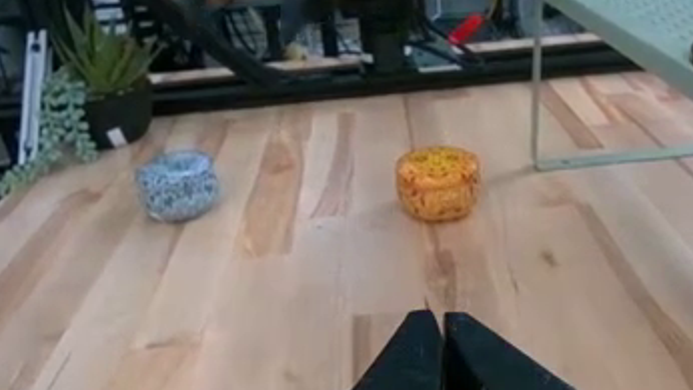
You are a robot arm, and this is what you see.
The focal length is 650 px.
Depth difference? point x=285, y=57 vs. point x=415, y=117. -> 6.2 inches
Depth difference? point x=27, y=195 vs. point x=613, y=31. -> 10.7 inches
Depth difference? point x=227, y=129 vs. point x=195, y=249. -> 9.2 inches
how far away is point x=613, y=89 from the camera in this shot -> 27.1 inches
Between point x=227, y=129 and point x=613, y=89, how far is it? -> 16.3 inches
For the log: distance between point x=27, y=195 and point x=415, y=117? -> 14.8 inches
